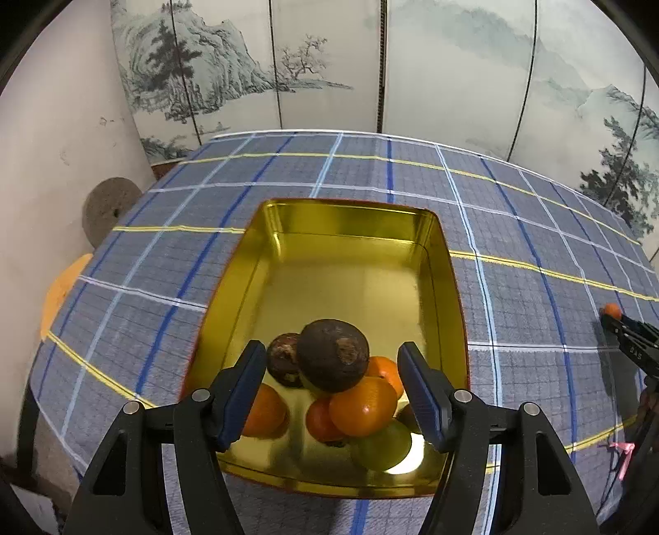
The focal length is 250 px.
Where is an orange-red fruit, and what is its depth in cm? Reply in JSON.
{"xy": [360, 411], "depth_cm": 11.7}
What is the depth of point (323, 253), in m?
0.260
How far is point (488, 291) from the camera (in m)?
0.226
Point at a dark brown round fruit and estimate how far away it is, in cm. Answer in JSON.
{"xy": [333, 350], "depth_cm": 11.9}
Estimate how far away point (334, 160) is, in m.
0.398
